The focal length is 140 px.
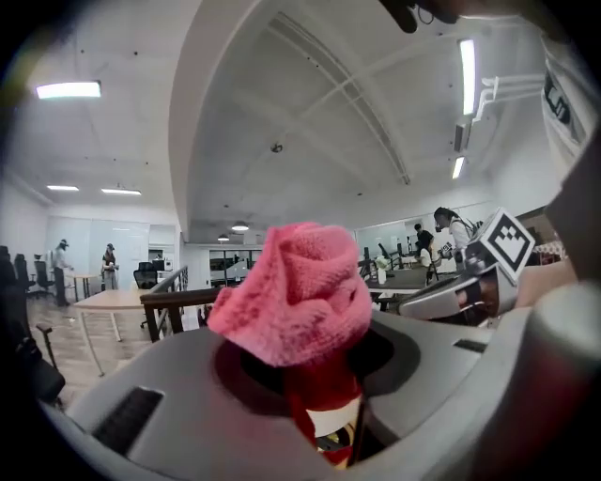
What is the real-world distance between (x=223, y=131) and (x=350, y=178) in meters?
3.54

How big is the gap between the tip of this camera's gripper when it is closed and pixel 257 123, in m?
2.92

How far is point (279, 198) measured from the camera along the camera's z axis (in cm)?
493.5

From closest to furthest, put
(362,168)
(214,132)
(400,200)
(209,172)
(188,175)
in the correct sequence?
(188,175) → (214,132) → (209,172) → (362,168) → (400,200)

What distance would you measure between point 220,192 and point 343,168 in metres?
3.75

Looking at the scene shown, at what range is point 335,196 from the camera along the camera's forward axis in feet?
17.21

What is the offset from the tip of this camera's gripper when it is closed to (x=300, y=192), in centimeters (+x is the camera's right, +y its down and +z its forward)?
(-43.1, -154.8, 454.9)

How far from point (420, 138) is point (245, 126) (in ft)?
11.68

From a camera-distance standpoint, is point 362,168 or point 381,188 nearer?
point 362,168

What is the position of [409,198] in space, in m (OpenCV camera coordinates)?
(3.340, -1.292, 4.248)

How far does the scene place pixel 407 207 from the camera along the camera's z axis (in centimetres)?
432.3

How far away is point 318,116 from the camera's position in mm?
2003

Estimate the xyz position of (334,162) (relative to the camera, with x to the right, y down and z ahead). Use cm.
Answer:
(56.2, -186.4, 335.2)

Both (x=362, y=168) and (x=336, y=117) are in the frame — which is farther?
(x=362, y=168)

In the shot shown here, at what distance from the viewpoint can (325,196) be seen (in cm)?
520.2

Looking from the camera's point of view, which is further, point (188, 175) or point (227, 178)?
point (227, 178)

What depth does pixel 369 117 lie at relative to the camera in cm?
191.8

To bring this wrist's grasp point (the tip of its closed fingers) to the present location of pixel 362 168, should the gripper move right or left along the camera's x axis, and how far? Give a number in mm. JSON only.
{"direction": "right", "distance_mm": 1368}

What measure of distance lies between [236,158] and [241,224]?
6.037 ft

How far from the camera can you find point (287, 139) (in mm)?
2472

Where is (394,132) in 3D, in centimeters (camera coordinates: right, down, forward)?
(164.5, -207.3, 223.1)

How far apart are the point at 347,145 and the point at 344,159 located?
0.47 metres

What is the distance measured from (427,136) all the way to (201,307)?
30.981ft

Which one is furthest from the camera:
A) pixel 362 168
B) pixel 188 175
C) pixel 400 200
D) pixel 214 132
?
pixel 400 200

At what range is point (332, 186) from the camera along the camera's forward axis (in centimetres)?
450.1

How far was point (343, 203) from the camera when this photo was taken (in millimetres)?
5663
